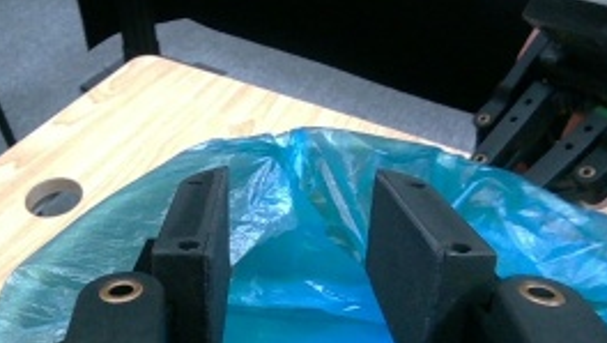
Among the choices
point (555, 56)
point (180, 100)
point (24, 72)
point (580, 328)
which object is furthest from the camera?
point (24, 72)

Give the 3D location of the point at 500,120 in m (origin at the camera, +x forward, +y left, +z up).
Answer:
(0.244, -0.091, 0.023)

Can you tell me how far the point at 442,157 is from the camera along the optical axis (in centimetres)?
19.1

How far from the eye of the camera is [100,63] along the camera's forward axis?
5.565 feet

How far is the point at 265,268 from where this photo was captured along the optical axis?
0.156 m

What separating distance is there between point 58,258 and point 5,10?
221.0 cm

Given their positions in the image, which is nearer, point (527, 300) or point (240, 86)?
point (527, 300)

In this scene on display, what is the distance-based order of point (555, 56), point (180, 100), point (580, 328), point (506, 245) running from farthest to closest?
1. point (180, 100)
2. point (555, 56)
3. point (506, 245)
4. point (580, 328)

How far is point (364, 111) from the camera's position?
5.031ft

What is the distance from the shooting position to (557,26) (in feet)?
0.665

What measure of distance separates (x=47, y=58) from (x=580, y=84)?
1.813 meters

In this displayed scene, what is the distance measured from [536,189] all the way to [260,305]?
4.15 inches

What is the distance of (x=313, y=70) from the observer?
5.492ft

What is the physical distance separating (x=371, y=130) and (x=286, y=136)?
0.360m

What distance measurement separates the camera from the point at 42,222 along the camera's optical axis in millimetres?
405

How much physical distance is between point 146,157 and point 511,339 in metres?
0.453

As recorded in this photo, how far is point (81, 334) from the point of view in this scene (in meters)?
0.058

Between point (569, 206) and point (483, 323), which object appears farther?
point (569, 206)

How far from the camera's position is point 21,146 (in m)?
0.473

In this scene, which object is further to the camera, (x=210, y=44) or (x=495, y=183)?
(x=210, y=44)

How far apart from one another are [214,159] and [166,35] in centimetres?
172.1

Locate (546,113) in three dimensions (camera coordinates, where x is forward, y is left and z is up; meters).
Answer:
(0.236, -0.108, 0.025)

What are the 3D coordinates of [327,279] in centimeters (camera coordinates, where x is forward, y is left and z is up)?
(16.3, -0.8, -3.5)
